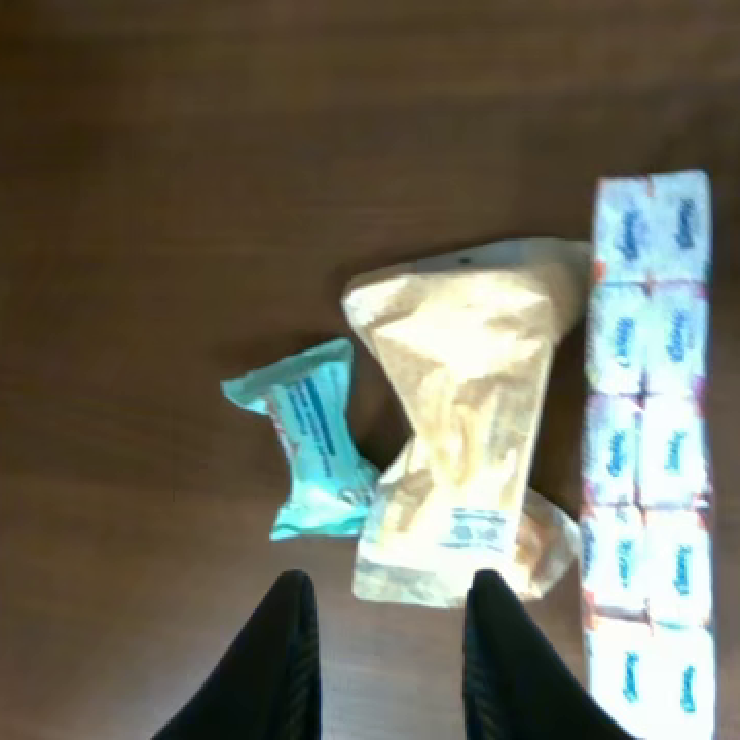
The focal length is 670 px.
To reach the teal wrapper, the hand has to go left.
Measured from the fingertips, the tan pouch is 30.3 cm away.
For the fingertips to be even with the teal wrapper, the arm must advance 28.5 cm.
